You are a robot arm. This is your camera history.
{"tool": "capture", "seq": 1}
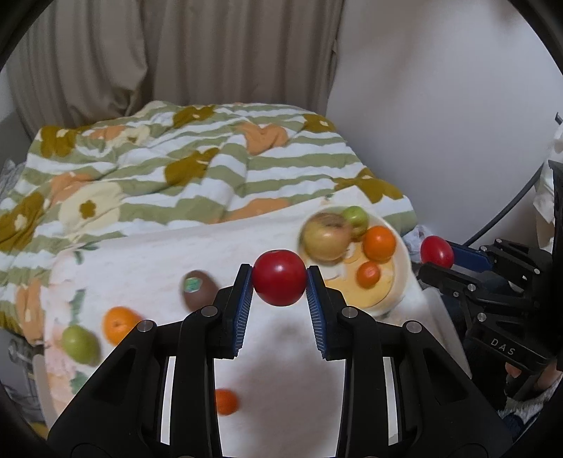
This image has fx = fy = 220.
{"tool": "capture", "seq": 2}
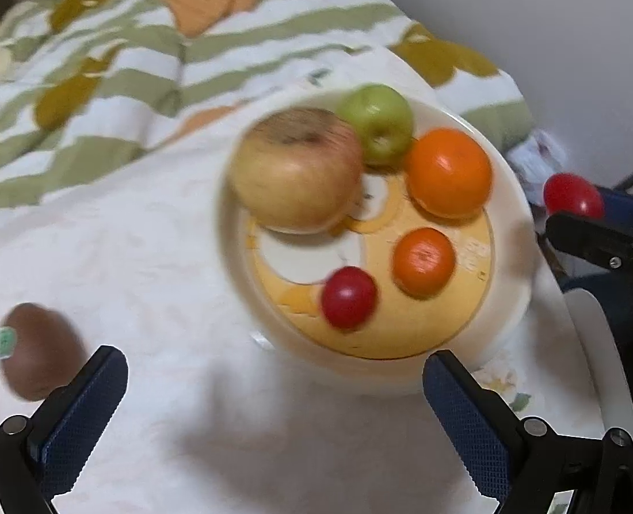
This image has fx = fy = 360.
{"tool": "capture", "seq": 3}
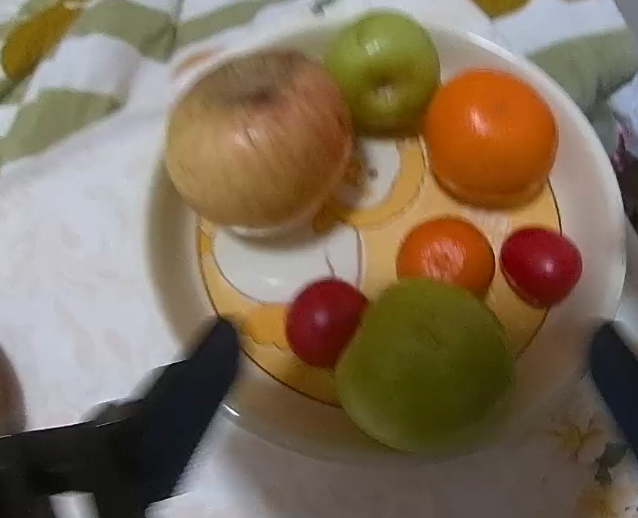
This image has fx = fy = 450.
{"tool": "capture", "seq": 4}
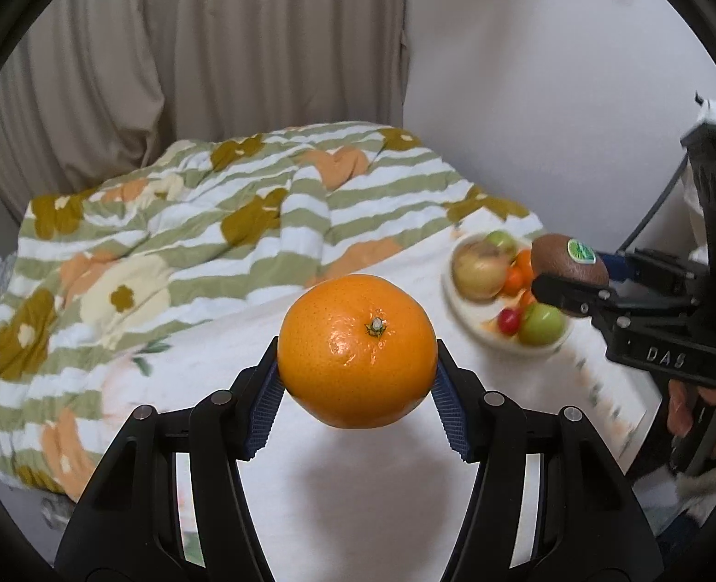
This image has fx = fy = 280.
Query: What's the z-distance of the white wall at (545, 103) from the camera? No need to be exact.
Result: About 0.57 m.
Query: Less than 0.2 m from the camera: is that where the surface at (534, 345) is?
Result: Nope.
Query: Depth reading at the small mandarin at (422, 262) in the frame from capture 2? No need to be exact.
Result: About 0.18 m.
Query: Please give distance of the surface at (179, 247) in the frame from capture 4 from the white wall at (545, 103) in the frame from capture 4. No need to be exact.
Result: About 1.10 m.
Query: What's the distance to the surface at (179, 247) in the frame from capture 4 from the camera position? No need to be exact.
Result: About 0.59 m.
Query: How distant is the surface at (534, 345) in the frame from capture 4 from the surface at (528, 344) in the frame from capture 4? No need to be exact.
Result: About 0.01 m.
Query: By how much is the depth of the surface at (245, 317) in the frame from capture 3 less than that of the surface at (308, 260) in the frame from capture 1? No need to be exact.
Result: 0.14 m.
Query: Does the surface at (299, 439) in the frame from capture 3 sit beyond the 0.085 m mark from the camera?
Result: Yep.
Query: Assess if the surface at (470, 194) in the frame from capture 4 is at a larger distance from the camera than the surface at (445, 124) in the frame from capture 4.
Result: Nope.
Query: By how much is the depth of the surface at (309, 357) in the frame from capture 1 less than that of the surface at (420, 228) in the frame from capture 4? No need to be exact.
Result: 0.40 m.
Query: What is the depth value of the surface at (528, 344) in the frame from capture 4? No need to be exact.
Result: About 0.28 m.
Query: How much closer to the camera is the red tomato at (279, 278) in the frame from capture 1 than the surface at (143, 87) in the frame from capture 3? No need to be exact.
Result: 0.35 m.
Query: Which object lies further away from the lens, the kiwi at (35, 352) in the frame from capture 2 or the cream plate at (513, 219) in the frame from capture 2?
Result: The cream plate.
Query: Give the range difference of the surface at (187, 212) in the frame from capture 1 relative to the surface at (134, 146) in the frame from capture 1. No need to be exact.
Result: About -0.18 m.
